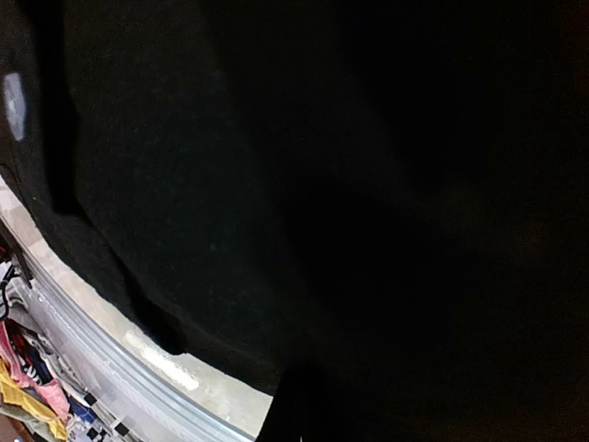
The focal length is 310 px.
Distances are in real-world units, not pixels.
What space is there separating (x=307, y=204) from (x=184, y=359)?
5.07 inches

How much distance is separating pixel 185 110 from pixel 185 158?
12 millimetres

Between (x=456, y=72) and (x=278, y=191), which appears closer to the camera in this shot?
(x=456, y=72)

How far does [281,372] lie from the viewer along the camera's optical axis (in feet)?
0.31

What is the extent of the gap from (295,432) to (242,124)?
6.9 cm

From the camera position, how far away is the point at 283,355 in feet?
0.29

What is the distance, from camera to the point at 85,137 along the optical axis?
8.7 cm

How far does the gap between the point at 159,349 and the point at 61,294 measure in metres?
0.16

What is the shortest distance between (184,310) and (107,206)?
4.6cm

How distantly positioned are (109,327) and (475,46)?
245 millimetres

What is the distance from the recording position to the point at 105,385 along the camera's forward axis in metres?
0.34

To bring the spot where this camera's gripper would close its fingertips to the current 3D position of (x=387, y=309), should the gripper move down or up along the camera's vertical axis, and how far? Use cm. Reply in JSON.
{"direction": "up", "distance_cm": 3.3}

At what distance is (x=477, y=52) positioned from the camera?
1.44 inches

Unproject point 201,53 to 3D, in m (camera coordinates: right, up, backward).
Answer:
(-0.019, 0.033, -0.055)

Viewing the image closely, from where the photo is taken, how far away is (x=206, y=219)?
0.08 m

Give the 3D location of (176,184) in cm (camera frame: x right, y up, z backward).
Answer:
(-3.0, 0.9, -7.6)

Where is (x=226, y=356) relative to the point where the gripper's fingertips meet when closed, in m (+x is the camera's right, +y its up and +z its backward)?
(-0.027, 0.002, -0.014)

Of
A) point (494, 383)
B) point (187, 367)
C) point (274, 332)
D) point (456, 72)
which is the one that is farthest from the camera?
point (187, 367)

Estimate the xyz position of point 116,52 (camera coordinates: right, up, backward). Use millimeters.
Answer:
(-47, 44, -65)

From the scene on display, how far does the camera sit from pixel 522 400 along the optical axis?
0.06 m

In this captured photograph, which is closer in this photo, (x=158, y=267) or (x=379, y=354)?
(x=379, y=354)

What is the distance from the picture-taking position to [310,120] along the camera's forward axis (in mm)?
53

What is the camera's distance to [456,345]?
0.06 m

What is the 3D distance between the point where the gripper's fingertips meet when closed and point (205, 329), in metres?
0.04

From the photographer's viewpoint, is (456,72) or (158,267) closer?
(456,72)

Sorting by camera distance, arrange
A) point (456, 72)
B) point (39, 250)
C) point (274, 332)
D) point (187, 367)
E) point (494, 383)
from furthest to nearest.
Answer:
1. point (39, 250)
2. point (187, 367)
3. point (274, 332)
4. point (494, 383)
5. point (456, 72)

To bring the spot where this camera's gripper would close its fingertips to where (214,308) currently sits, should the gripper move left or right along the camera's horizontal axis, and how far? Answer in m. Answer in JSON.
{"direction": "left", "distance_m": 0.026}
